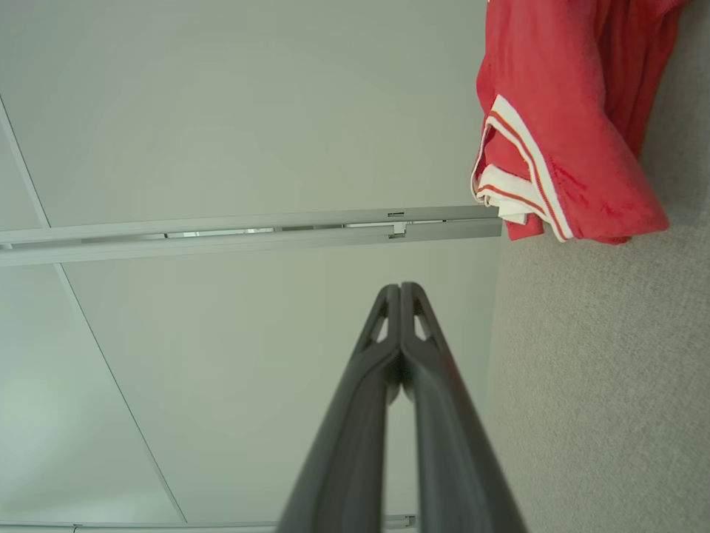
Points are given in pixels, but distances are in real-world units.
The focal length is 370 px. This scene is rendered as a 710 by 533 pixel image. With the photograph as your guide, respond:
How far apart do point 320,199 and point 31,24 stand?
1.218 ft

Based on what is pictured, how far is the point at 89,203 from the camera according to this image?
1.614 feet

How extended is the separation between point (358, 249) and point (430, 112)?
19.9 centimetres

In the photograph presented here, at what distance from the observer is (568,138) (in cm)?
13.7

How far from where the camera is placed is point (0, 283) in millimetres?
551

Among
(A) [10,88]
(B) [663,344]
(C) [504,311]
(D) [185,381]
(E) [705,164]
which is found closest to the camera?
(E) [705,164]

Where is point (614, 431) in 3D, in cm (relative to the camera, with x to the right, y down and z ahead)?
(14.0, 8.9, 18.2)

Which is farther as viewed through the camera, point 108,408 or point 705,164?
point 108,408

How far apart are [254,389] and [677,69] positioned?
63.1cm

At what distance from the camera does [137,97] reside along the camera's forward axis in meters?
0.439

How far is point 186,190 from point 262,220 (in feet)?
0.329

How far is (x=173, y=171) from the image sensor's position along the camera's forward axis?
0.472 m

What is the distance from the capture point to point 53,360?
60.5 centimetres

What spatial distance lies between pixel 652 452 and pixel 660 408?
2.5 cm

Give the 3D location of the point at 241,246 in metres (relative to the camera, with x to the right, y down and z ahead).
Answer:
(-0.153, -0.027, 0.510)

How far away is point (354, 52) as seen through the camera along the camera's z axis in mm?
411

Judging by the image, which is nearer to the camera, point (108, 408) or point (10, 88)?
point (10, 88)

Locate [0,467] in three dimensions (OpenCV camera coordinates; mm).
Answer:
(-722, 409, 761)

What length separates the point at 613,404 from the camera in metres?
0.181

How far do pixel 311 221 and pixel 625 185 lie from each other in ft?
1.310

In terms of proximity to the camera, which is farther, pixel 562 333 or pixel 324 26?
pixel 324 26

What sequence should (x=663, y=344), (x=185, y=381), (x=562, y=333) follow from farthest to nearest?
(x=185, y=381)
(x=562, y=333)
(x=663, y=344)

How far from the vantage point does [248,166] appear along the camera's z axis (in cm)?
46.7
